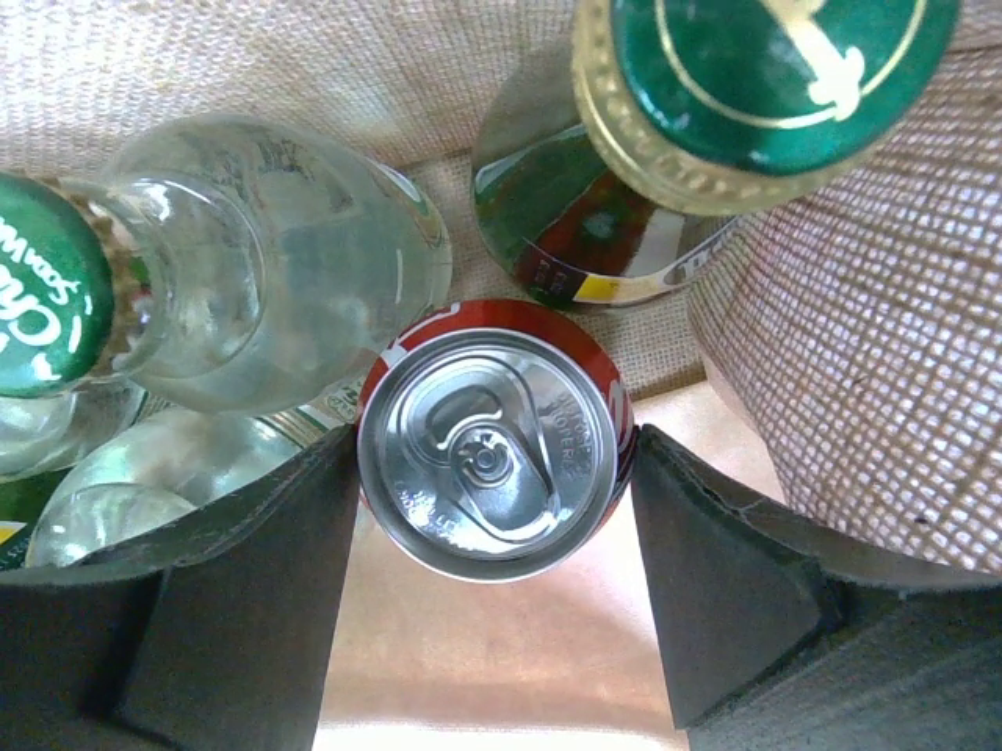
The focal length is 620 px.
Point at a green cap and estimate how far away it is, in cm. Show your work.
Pixel: (57, 301)
Edges: (57, 194), (57, 390)
Size in pixels = 390 - 194 = 196 px
Real size: about 2.3 cm
Distance = focal length * real size / size in pixels = 620 * 2.3 / 196 = 7.3 cm
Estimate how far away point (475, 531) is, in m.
0.133
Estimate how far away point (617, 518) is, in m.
0.201
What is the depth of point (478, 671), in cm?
17.8
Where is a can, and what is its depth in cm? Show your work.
Pixel: (498, 431)
Edges: (497, 301), (497, 581)
Size in pixels = 581 - 301 = 280 px
Real size: about 6.0 cm
Distance = focal length * real size / size in pixels = 620 * 6.0 / 280 = 13.3 cm
